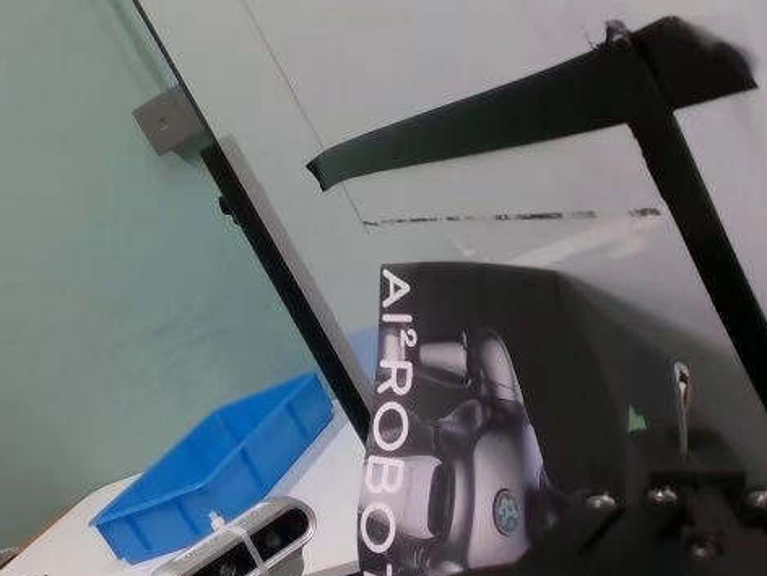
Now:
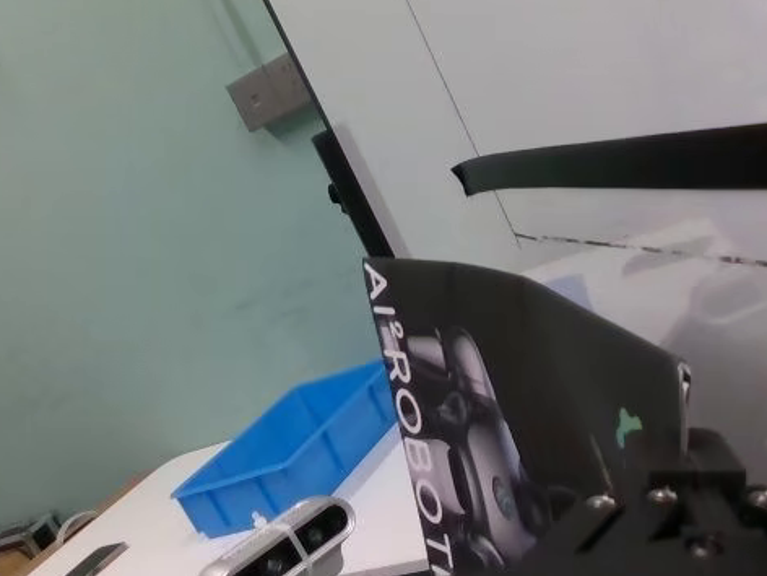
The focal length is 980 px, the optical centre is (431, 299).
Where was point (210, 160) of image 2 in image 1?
[119, 186]
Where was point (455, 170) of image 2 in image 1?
[310, 166]
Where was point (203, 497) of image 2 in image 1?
[123, 522]
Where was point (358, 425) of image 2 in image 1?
[277, 441]
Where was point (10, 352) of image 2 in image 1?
out of view
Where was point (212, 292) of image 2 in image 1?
[128, 318]
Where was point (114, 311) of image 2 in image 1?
[29, 343]
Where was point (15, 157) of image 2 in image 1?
out of view
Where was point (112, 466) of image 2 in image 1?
[35, 501]
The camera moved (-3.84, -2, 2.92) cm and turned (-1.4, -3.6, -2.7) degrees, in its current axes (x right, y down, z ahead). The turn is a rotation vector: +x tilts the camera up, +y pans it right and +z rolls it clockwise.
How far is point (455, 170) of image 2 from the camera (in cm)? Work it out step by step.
In image 1: (310, 166)
Lens distortion: small
Corrected for the turn = (310, 166) rotated by (1.4, 3.6, 2.7) degrees = (379, 138)
Parallax in x = 379 - 455 = -76 px
Pixels from centre = 379 - 431 = -52 px
Depth = (focal length * move right - pixels from centre * move ahead) / parallax = (980 * (-3.84) - (-52) * 2.92) / (-76) = (-3763.2 - (-151.84)) / (-76) = -3611.36 / (-76) = 47.5 cm
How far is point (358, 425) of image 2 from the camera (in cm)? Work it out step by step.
In image 1: (277, 441)
Lens distortion: small
Corrected for the turn = (277, 441) rotated by (1.4, 3.6, 2.7) degrees = (334, 410)
Parallax in x = 334 - 358 = -24 px
Pixels from centre = 334 - 431 = -97 px
Depth = (focal length * move right - pixels from centre * move ahead) / parallax = (980 * (-3.84) - (-97) * 2.92) / (-24) = (-3763.2 - (-283.24)) / (-24) = -3479.96 / (-24) = 145.0 cm
